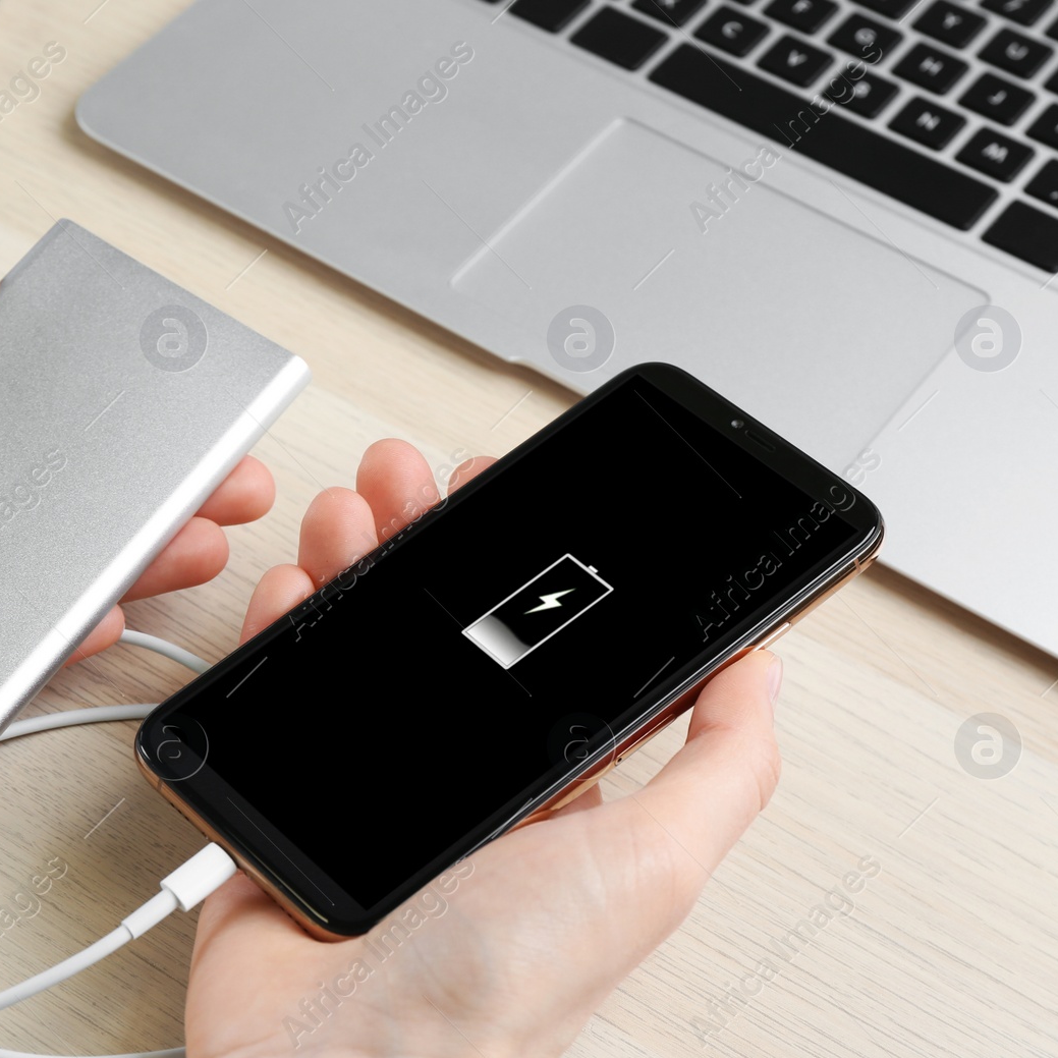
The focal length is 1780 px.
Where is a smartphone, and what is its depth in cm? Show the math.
Pixel: (507, 644)
Edges: (207, 833), (800, 455)
Span in the image = sqrt((800 - 207)^2 + (833 - 455)^2) = 703 px
Actual span ≈ 13.5 cm
Depth = focal length * actual span / span in the image = 1780 * 13.5 / 703 = 34.2 cm
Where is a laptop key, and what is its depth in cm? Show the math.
Pixel: (826, 135)
Edges: (663, 60), (986, 211)
Span in the image = sqrt((986 - 663)^2 + (211 - 60)^2) = 357 px
Actual span ≈ 8.6 cm
Depth = focal length * actual span / span in the image = 1780 * 8.6 / 357 = 42.9 cm
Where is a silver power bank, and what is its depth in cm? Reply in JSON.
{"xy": [13, 484], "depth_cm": 34.7}
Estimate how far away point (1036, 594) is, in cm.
36.8
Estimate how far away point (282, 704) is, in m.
0.334
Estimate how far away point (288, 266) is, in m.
0.429
